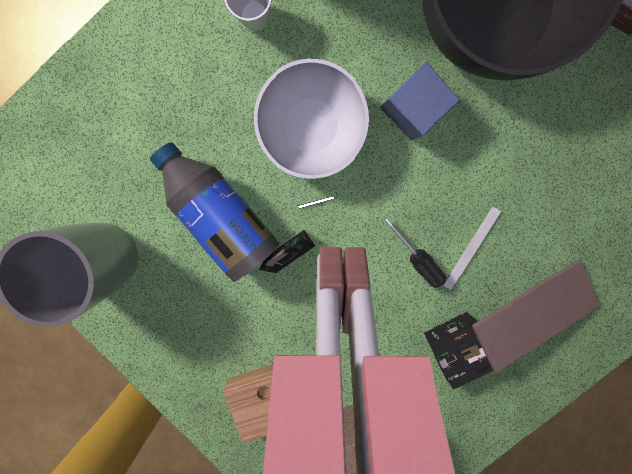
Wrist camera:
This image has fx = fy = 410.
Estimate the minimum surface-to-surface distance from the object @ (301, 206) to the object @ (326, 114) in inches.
about 1.4 in
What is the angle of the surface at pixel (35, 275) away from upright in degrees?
about 2°
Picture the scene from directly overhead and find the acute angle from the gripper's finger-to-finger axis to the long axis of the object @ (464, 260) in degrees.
about 61°
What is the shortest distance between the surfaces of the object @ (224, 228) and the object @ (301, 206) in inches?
about 1.8 in
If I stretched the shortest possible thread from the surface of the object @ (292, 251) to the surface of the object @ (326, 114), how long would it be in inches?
about 2.4 in
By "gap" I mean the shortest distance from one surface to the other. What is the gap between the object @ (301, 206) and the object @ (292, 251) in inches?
about 1.0 in
